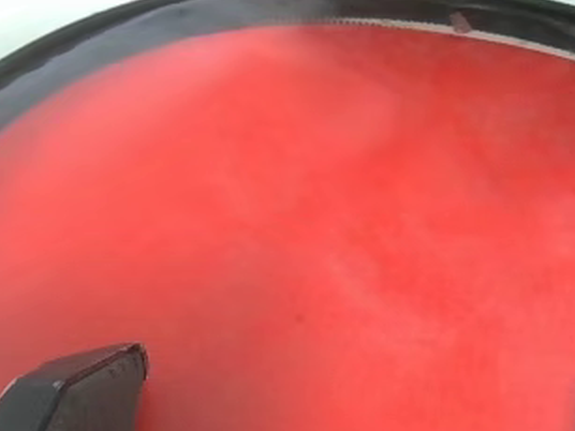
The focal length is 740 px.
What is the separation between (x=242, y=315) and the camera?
117mm

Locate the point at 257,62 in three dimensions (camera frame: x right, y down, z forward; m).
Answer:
(-0.006, -0.032, 0.163)

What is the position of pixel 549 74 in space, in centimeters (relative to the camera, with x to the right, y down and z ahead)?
(6.0, -3.2, 17.0)

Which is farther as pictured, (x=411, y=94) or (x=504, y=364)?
(x=411, y=94)

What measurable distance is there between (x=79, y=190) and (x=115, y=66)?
0.032 meters

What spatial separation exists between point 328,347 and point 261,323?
1.2cm

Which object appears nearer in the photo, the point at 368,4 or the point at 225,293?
the point at 225,293

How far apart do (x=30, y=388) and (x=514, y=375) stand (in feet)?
0.232

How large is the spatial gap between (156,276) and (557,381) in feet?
0.216

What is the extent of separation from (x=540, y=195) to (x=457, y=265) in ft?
0.087

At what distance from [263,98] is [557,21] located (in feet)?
0.254

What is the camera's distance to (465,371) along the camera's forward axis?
0.110 meters

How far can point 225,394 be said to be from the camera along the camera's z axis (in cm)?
10.8

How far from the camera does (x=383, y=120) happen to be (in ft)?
0.505

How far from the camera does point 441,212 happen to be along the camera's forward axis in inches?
5.31

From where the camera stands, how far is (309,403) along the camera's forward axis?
105 millimetres

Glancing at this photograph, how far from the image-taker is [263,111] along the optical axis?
154 millimetres

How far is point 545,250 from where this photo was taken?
5.07 inches

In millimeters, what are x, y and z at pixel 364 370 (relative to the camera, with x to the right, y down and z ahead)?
(12, 24, 110)

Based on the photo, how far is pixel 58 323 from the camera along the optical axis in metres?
0.116

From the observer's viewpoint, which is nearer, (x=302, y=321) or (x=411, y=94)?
(x=302, y=321)
